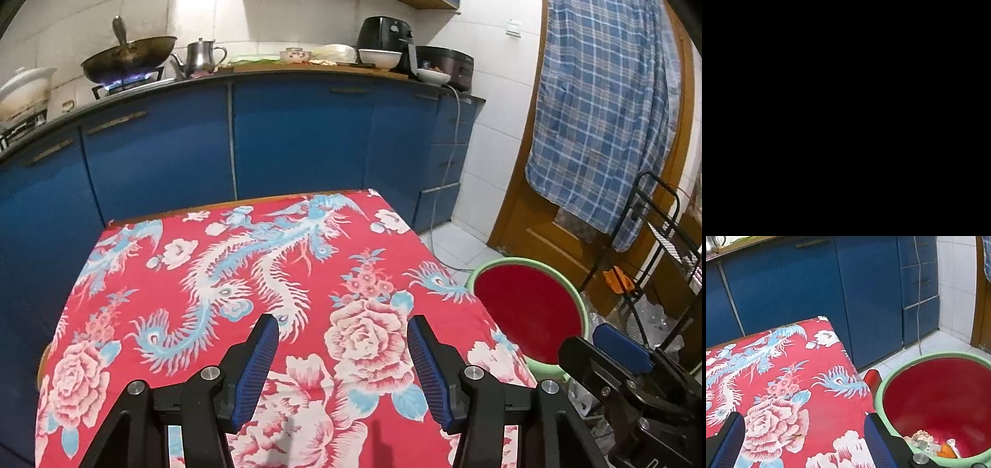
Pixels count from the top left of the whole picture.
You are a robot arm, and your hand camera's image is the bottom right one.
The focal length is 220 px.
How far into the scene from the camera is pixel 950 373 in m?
0.42

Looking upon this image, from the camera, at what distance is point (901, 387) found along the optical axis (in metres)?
0.42

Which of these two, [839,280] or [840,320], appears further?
[840,320]

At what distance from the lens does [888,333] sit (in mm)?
1231

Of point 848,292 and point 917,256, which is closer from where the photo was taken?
point 848,292

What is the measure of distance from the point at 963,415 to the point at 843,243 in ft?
2.58

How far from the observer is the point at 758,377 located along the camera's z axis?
383 millimetres

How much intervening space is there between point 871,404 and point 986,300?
1.21m

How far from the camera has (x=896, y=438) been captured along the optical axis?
0.306 ft

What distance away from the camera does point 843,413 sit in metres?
0.29

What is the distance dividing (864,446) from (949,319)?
55.40 inches

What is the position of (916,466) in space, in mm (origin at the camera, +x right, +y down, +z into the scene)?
(28, 43, 73)

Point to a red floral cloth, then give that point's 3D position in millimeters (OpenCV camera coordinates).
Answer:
[772, 394], at (-123, 70, 337)

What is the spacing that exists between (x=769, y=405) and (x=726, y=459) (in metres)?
0.25

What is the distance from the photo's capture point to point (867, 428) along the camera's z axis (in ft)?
0.38

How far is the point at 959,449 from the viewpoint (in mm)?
445

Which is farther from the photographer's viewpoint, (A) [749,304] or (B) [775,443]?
(A) [749,304]

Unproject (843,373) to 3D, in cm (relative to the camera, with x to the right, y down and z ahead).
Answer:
(-0.9, 3.6, 36.1)
